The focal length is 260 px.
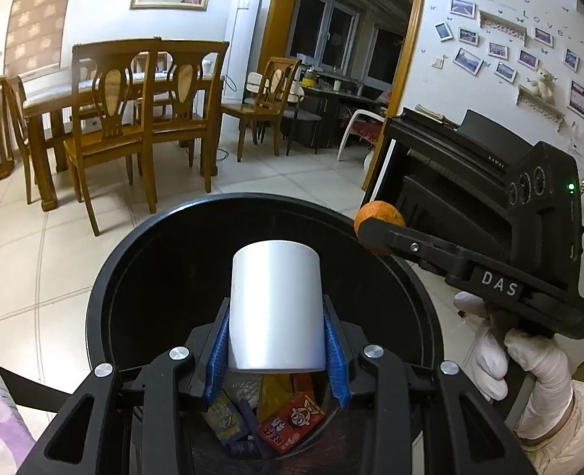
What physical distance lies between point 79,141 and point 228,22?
259.9cm

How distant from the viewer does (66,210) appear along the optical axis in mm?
1189

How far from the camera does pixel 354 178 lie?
7.977 ft

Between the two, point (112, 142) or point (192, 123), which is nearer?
point (112, 142)

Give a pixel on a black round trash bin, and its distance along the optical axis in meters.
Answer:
(115, 263), 0.159 meters

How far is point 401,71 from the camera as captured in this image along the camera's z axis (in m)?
1.493

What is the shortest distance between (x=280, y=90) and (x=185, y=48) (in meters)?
1.369

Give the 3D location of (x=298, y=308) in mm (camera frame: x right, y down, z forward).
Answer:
(3, 27, 95)

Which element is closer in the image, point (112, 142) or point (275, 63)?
point (112, 142)

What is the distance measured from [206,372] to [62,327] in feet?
3.636

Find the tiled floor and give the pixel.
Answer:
[31,246]

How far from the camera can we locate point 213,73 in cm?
120.9

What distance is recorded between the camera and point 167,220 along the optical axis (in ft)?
0.699

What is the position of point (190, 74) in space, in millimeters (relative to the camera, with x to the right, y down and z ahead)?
(-533, -883, 1121)

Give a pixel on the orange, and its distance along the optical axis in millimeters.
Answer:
(380, 213), 167 millimeters

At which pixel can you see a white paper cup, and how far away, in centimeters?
(275, 307), 9.4 centimeters

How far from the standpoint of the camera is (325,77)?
322.4 cm

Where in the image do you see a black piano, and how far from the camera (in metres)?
(471, 170), 0.945 metres

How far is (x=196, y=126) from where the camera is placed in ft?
4.503

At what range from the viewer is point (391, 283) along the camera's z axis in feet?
0.782

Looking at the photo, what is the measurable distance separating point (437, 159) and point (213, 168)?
150.4cm

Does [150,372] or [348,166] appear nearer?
[150,372]
